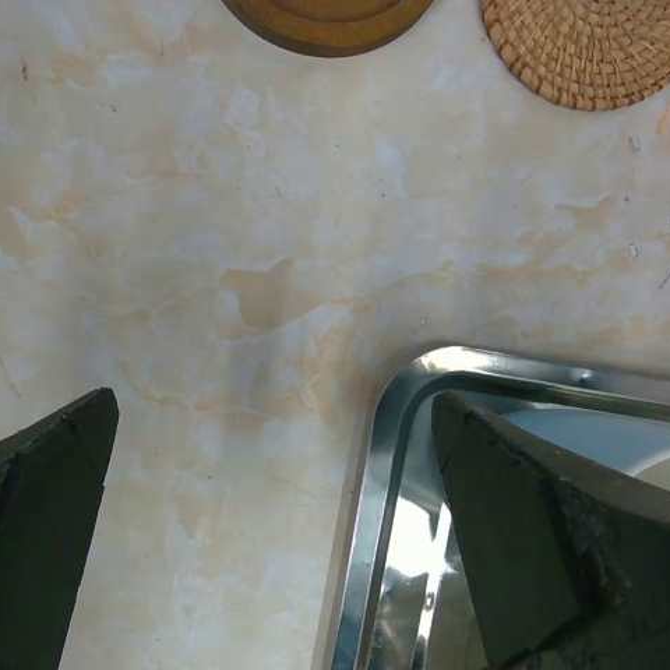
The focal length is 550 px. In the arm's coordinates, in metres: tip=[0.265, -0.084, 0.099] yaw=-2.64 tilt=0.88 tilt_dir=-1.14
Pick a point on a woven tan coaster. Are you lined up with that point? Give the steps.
Woven tan coaster: pixel (591, 55)
Spot straight below the gripper: (259, 381)
Error right in the image ≈ 0.143 m
Error up in the image ≈ 0.140 m
Image right, in the arm's axes = (cos(yaw), sin(yaw)) = (cos(-2.64), sin(-2.64)) = (-0.877, -0.481)
Image up, in the arm's axes = (-sin(yaw), cos(yaw)) = (0.481, -0.877)
Move = error right * image right + error up * image up = 0.143 * (-0.877, -0.481) + 0.140 * (0.481, -0.877) = (-0.058, -0.192) m
Target = tip + move = (0.265, -0.084) + (-0.058, -0.192) = (0.207, -0.276) m
Distance to move = sqrt((-0.058)^2 + (-0.192)^2) = 0.201 m
Lined up (within 0.02 m)? 0.201 >= 0.02, so no
